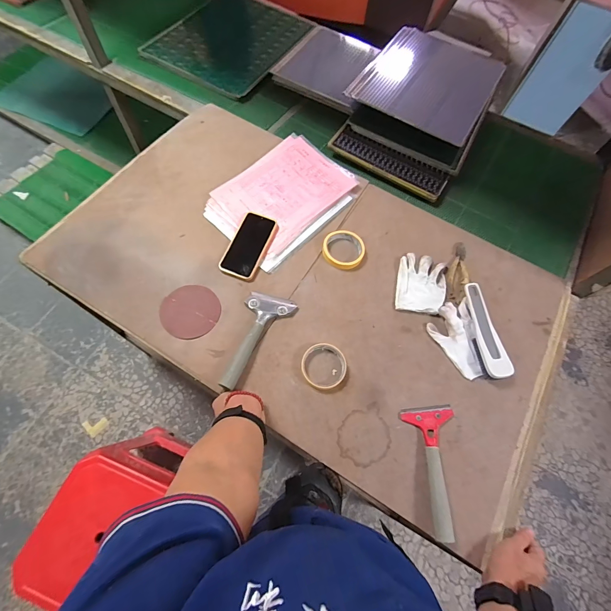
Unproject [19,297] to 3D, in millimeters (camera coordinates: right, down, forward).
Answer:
(-1306, -37, 1452)

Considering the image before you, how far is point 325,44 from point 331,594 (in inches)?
55.79

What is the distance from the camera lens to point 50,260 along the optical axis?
68.2cm

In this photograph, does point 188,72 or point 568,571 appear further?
point 568,571

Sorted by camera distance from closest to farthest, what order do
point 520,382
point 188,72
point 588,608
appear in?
1. point 520,382
2. point 188,72
3. point 588,608

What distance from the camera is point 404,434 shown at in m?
0.590

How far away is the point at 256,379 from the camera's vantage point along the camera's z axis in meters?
0.617

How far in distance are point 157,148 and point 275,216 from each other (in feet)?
1.263

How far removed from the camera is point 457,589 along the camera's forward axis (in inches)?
43.94

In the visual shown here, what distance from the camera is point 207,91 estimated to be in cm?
102.6

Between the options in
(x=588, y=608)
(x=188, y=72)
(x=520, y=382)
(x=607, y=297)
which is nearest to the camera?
(x=520, y=382)

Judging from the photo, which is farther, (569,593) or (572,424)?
(572,424)

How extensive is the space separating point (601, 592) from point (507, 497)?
1170 millimetres

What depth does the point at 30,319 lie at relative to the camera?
1441 millimetres

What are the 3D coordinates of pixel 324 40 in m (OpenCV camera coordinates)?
(0.067, -0.923, 1.111)

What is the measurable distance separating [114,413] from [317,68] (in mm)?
1502

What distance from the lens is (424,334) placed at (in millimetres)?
666

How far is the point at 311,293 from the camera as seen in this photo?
0.701m

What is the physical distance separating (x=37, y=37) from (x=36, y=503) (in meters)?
1.648

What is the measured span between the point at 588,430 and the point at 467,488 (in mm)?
1276

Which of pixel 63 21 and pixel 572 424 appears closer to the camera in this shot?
pixel 63 21

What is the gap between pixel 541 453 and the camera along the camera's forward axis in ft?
4.339

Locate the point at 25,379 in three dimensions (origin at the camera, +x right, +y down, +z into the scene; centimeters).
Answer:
(-118.1, 31.1, 134.2)
